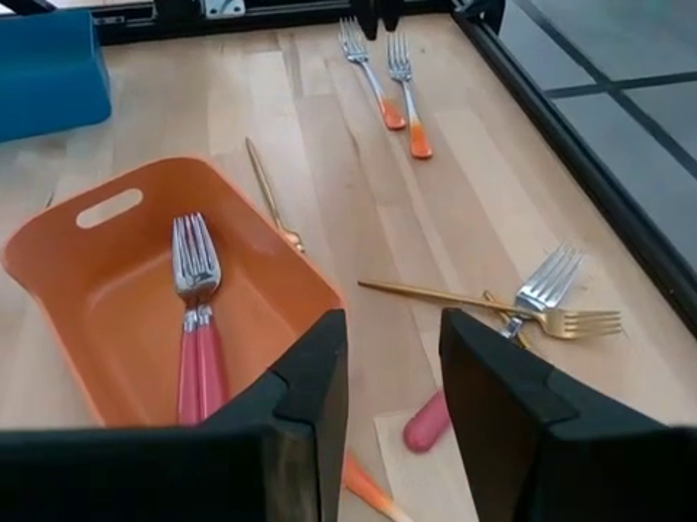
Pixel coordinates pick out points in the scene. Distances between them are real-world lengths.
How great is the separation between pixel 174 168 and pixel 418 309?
8.17 inches

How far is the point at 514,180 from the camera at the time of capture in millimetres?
447

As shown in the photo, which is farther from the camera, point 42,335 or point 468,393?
point 42,335

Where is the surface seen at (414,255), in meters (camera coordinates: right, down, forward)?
(0.054, -0.004, 0.388)

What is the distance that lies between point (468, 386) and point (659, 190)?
1.96 m

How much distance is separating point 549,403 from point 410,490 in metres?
0.24

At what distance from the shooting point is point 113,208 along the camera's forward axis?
1.139 feet

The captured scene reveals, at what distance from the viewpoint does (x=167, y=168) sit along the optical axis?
13.48 inches

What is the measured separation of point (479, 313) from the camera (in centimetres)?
35.4

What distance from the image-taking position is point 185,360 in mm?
310

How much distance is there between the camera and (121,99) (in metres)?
0.53

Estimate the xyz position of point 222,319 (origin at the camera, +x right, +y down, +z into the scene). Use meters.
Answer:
(-0.091, 0.043, 0.344)

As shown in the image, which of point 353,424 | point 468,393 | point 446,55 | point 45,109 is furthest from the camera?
point 446,55

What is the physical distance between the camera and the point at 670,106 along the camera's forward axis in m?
2.05

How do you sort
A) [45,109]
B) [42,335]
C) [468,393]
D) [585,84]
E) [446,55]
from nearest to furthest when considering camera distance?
1. [468,393]
2. [42,335]
3. [45,109]
4. [446,55]
5. [585,84]

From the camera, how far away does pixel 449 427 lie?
0.30 metres

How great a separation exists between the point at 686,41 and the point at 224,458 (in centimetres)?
320.0

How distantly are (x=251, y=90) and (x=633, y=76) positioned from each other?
2.31 m

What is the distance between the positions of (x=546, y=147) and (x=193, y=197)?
346 mm

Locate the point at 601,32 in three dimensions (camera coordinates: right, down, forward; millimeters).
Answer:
(1336, -1206, 2498)

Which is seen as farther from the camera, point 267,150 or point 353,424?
point 267,150

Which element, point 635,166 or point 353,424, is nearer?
point 353,424

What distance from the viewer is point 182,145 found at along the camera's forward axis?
47.4 cm
